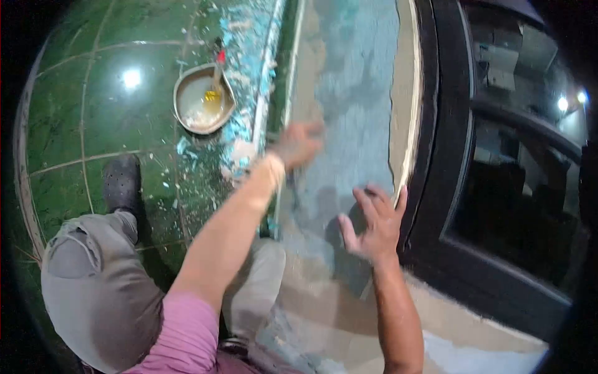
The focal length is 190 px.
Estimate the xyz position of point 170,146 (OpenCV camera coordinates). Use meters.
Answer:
(-0.359, -0.119, 0.433)

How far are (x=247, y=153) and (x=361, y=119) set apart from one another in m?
0.385

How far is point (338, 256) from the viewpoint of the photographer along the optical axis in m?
0.447

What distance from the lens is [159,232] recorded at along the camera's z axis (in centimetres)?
47.7

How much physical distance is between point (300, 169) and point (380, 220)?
0.167 meters

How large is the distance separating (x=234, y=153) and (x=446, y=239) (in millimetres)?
600

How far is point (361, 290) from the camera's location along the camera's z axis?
0.402 m

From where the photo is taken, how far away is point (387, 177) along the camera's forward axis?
0.328 metres

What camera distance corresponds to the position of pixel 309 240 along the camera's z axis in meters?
0.525

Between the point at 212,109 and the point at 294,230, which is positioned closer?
the point at 212,109

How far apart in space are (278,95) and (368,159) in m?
0.359

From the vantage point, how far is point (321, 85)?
0.412 meters

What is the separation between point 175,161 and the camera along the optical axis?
1.507 ft

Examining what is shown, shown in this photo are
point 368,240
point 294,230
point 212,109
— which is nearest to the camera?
point 368,240

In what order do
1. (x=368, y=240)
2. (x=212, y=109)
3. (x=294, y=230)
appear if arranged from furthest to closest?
(x=294, y=230), (x=212, y=109), (x=368, y=240)

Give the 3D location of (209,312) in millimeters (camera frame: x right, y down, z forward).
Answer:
(-112, 152, 182)

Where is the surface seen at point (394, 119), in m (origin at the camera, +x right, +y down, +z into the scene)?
(0.166, -0.123, 0.294)

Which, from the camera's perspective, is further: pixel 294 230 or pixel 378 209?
pixel 294 230

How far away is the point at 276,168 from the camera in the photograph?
31.4cm

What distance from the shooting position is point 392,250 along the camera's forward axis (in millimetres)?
305

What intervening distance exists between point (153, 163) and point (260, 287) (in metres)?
0.462

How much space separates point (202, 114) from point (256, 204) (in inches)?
13.40
